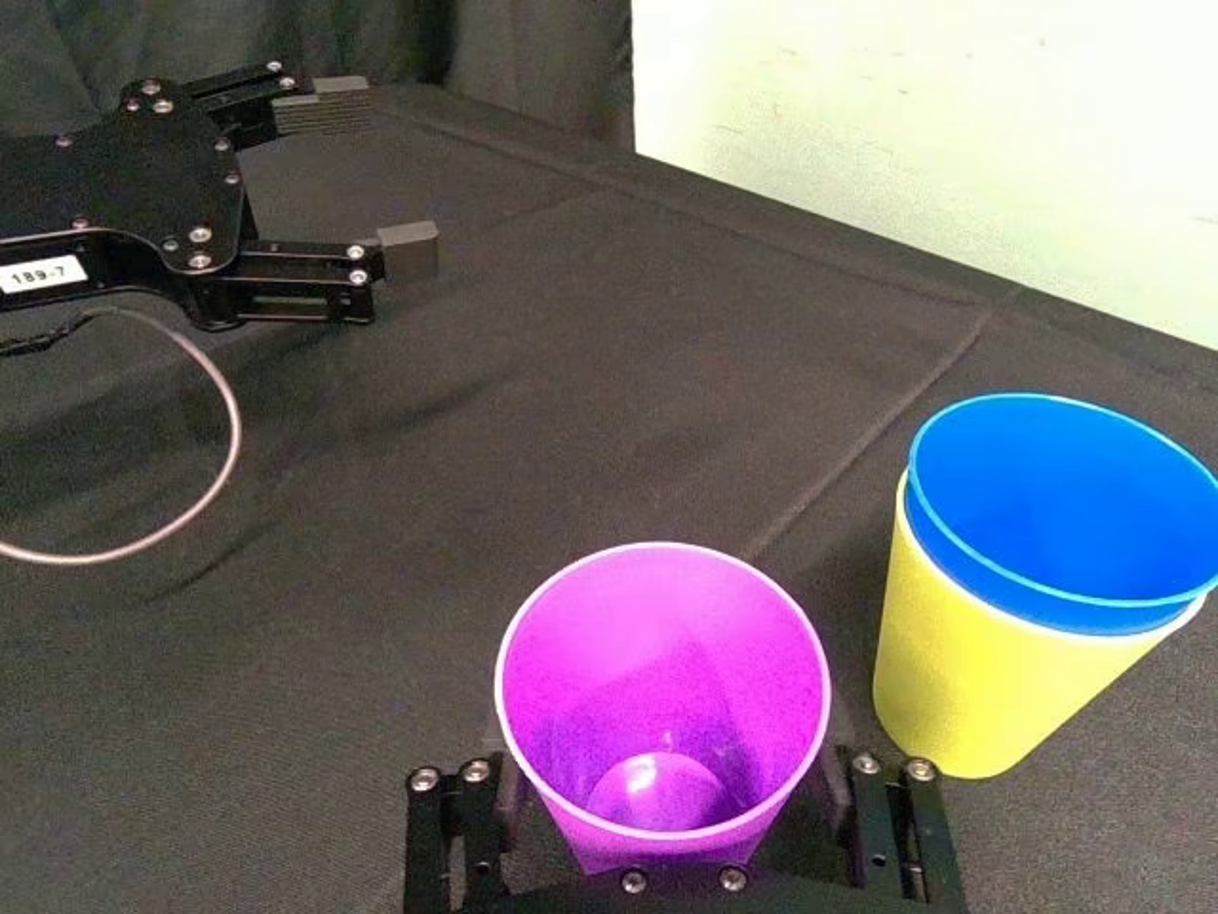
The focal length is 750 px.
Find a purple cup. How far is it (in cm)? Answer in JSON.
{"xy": [661, 675], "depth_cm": 19.1}
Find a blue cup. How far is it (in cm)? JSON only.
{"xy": [1055, 505], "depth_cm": 19.1}
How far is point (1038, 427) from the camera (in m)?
0.184
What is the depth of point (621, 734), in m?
0.202
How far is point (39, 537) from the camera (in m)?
0.285
